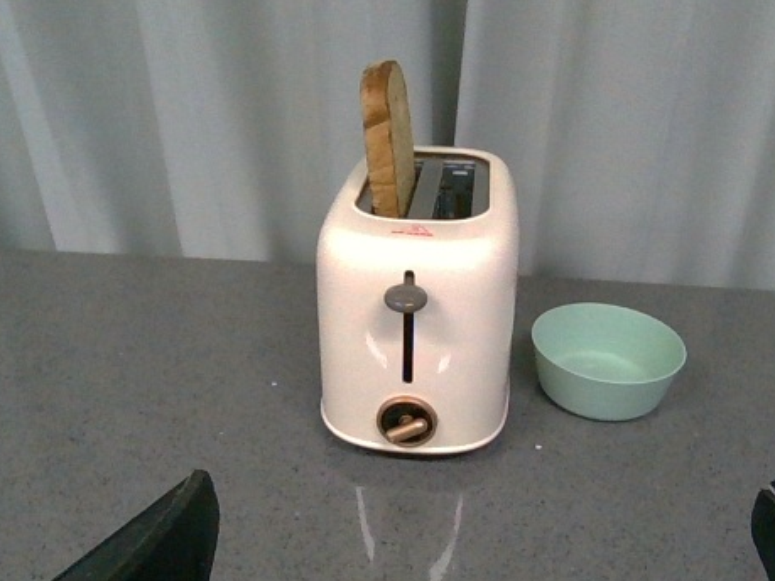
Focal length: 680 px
the mint-green bowl span across (inches) = 4
depth to the mint-green bowl (inches) = 23
